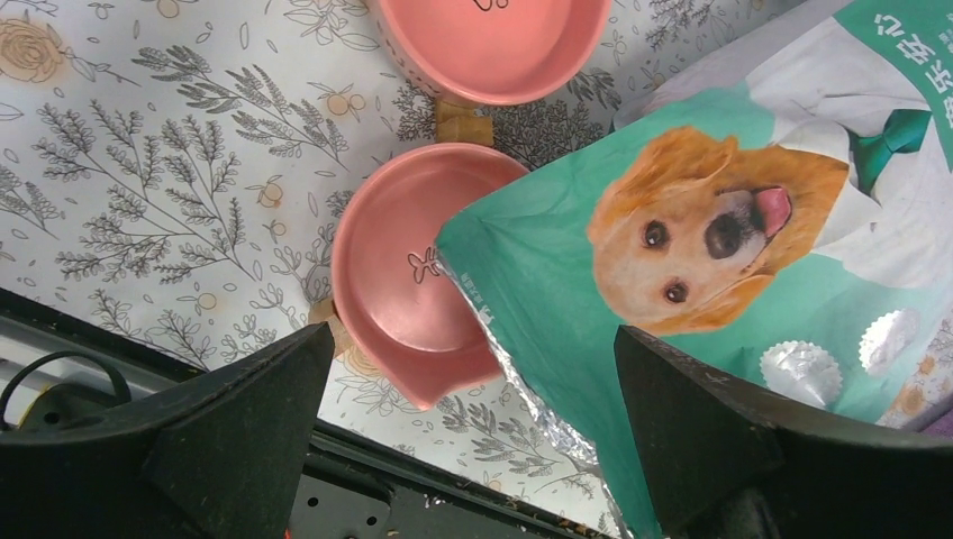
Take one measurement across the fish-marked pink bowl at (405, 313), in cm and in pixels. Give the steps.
Real size ~ 12.3 cm
Opposite edges: (404, 395), (439, 144)
Apparent size = sqrt((439 - 404)**2 + (395 - 144)**2) = 253 px
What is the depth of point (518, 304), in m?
0.230
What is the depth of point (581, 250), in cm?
22.8
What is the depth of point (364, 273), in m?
0.259
